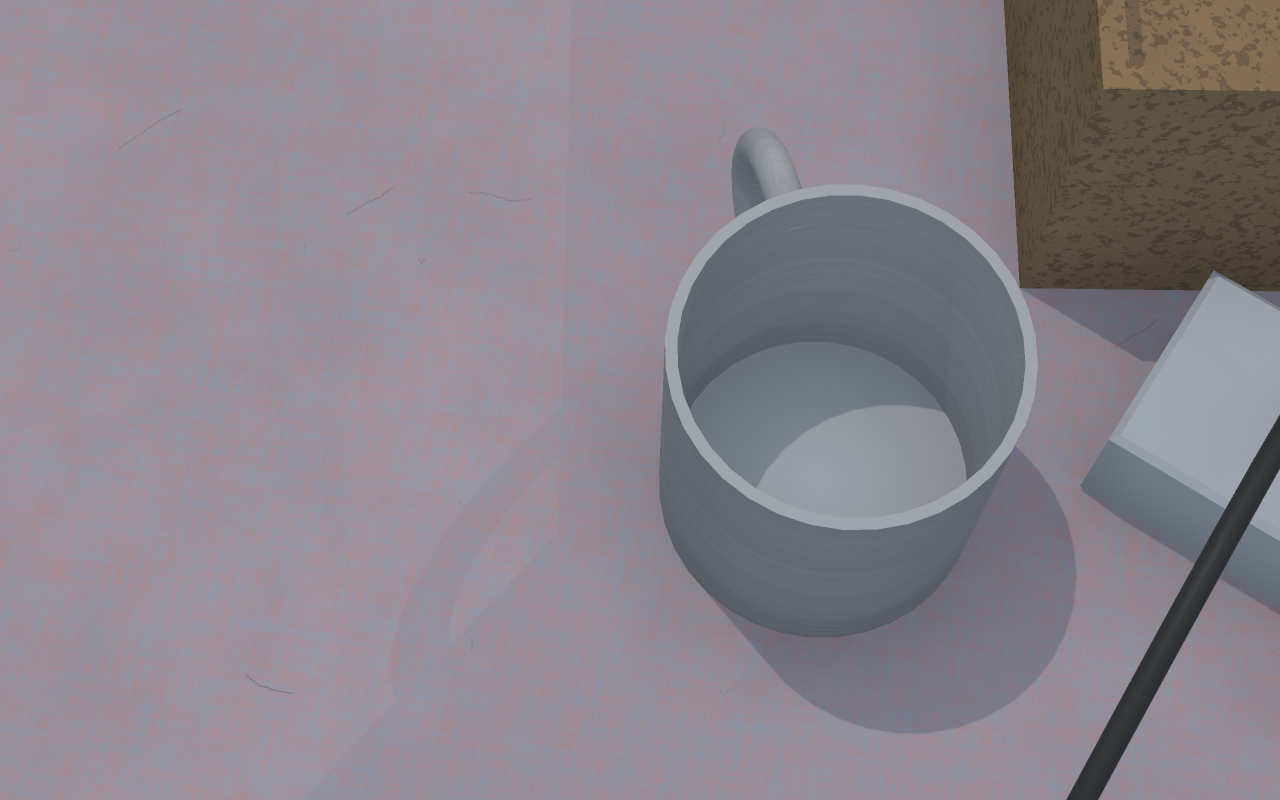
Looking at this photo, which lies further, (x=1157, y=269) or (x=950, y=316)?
(x=1157, y=269)

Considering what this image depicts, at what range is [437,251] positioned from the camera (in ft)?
2.108

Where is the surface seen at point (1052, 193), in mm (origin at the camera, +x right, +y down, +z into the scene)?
(112, -56, 591)

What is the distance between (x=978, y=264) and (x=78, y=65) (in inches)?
11.50

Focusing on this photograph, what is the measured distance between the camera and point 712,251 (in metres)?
0.533

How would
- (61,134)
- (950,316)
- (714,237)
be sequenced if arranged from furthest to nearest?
(61,134), (950,316), (714,237)

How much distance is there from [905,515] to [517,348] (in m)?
0.162

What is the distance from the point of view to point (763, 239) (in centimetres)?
55.2

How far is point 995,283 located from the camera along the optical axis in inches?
21.10

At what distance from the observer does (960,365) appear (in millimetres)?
589

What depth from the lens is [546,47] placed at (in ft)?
2.188

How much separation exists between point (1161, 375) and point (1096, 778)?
0.786 ft

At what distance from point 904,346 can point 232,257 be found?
0.199 m

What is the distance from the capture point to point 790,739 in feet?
1.941

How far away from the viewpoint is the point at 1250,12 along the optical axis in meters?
0.669

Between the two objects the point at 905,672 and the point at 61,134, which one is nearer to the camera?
the point at 905,672

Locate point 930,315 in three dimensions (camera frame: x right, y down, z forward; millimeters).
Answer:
(78, -23, 584)
